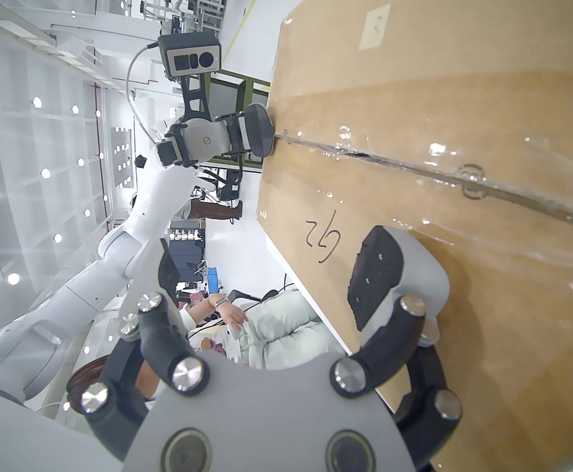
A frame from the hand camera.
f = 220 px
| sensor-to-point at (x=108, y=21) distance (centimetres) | 408 |
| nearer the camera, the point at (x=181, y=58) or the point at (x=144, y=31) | point at (x=181, y=58) |
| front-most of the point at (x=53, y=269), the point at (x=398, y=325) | point at (x=398, y=325) |
